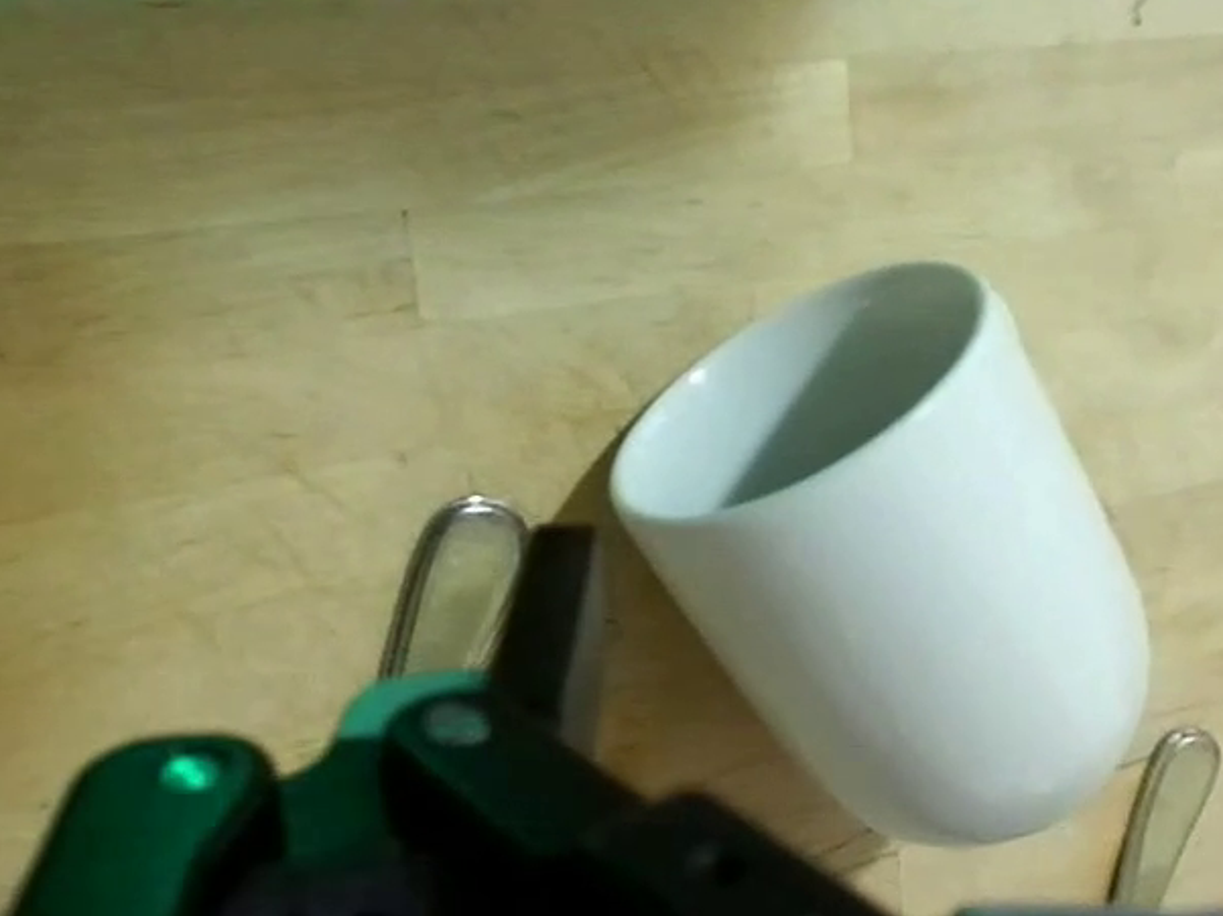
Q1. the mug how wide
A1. Around 77 mm

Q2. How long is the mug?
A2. Around 117 mm

